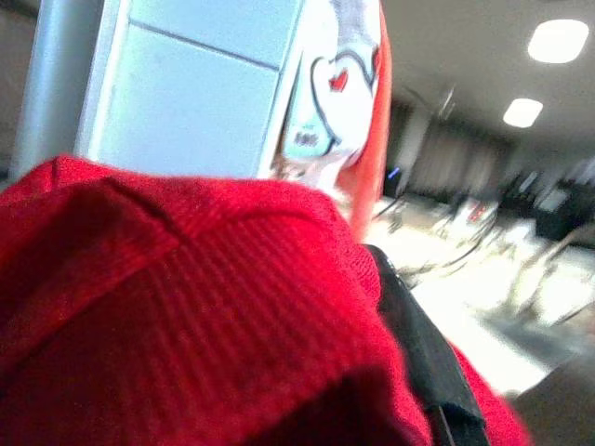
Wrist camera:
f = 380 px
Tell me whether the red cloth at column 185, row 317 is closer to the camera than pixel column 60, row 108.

yes

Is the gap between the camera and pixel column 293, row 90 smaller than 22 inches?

yes

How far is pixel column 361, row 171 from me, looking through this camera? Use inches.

17.3 inches

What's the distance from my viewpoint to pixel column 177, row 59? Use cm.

27.9 centimeters

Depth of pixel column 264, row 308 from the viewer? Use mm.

53 millimeters

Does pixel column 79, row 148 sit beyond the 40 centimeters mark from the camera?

no

